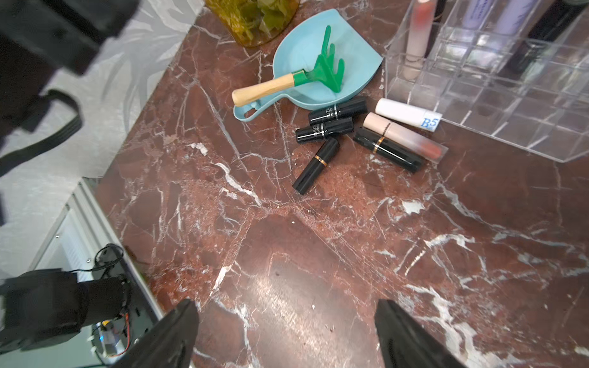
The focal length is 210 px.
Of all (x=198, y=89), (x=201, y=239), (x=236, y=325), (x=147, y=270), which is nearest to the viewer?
(x=236, y=325)

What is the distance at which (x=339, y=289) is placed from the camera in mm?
254

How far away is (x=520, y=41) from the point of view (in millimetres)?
207

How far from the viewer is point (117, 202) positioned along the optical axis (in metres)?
0.438

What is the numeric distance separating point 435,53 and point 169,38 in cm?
55.7

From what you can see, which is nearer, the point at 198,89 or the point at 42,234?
the point at 198,89

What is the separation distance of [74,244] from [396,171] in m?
0.660

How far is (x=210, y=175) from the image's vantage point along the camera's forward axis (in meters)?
0.361

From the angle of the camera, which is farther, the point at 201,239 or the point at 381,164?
the point at 201,239

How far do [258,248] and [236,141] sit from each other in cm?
16.6

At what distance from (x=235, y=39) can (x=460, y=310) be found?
0.488 metres

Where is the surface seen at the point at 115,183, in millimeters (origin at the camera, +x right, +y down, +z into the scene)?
(-394, -2, 456)

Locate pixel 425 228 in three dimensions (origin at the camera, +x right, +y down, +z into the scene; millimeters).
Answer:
(140, 45, 238)

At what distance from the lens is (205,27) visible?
0.451 metres

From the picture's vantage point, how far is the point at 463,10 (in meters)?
0.215

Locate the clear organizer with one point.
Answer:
(516, 125)

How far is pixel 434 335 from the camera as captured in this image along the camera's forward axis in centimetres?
21.7

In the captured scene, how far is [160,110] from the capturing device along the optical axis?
1.472ft
